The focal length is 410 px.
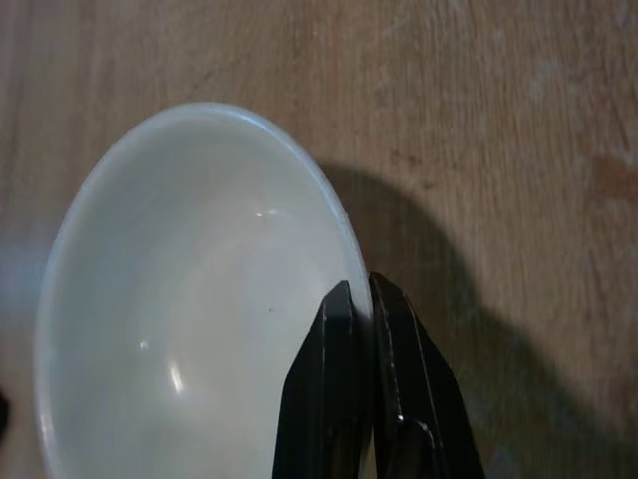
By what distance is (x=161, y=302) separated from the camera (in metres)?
0.17

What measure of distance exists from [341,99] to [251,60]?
0.06 m

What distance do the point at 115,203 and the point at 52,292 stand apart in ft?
0.14

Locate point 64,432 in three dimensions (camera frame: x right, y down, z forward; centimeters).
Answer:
(-9.3, 6.9, 14.7)

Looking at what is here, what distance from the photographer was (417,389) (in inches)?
2.70

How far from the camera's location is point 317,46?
173 millimetres

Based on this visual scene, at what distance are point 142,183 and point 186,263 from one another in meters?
0.04

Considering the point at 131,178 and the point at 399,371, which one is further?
the point at 131,178

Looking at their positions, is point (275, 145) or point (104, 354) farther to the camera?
point (104, 354)

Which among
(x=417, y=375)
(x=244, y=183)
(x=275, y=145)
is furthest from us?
(x=244, y=183)

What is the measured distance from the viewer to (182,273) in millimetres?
162

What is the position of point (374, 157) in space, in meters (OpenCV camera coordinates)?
(0.019, -0.030, 0.150)

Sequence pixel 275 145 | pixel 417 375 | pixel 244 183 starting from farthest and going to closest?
pixel 244 183, pixel 275 145, pixel 417 375

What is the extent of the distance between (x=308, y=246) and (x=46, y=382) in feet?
0.36

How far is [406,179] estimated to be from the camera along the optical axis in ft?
0.47

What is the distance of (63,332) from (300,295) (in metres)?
0.10

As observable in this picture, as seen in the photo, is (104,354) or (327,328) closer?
(327,328)

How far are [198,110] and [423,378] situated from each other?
0.298 feet

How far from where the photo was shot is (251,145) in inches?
4.47

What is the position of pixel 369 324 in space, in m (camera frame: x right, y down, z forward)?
(0.009, 0.017, 0.082)

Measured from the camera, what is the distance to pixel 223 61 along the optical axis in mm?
203

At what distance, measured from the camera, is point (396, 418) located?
0.07 m

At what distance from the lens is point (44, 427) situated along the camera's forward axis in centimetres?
14.6
